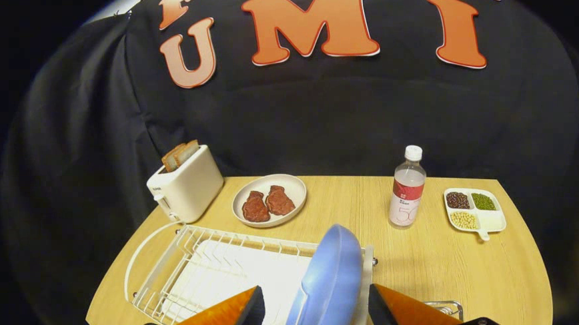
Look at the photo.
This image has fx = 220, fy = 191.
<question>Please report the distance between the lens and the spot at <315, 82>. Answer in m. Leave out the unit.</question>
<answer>0.556</answer>
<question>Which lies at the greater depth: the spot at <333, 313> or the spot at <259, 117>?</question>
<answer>spot at <259, 117></answer>
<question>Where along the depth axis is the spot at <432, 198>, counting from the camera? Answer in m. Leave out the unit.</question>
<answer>0.428</answer>
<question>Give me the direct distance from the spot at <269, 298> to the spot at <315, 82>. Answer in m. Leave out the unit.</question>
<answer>0.577</answer>
